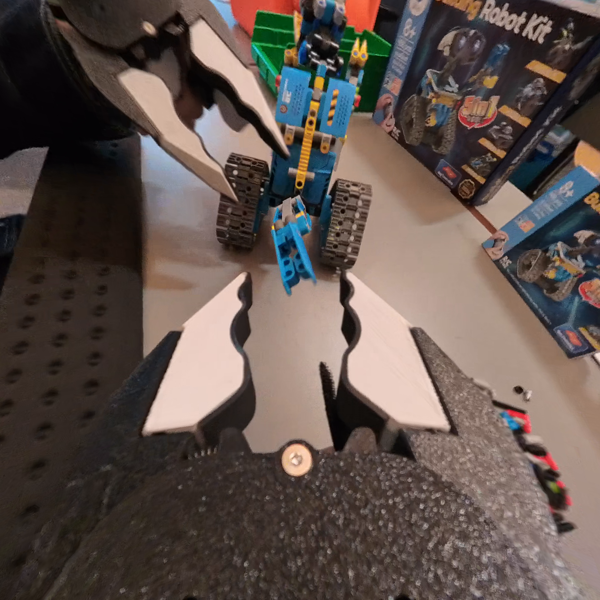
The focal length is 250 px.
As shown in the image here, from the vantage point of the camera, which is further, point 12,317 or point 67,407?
point 12,317

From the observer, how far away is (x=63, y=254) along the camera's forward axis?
0.230 m

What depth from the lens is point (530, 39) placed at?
305 mm

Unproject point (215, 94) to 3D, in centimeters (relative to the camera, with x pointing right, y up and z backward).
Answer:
(-7.1, 17.3, -21.1)

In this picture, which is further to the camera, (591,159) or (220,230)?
(591,159)

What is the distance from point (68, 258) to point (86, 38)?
6.43 inches

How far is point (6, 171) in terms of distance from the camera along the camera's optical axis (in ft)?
0.974

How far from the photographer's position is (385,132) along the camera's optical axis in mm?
554

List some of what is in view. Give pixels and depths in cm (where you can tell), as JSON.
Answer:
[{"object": "green bin", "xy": [367, 48]}, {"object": "pale table", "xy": [406, 292], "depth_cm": 30.5}]

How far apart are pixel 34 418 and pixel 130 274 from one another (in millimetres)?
127

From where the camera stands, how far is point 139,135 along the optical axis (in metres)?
0.383

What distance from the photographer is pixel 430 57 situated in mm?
419

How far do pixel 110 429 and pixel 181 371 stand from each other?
0.067 ft

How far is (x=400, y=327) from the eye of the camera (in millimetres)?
92

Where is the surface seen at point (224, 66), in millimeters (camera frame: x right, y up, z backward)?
(-55, 172, -186)

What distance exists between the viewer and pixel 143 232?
11.31 inches

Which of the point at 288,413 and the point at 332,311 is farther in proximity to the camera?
the point at 332,311

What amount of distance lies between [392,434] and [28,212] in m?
0.369
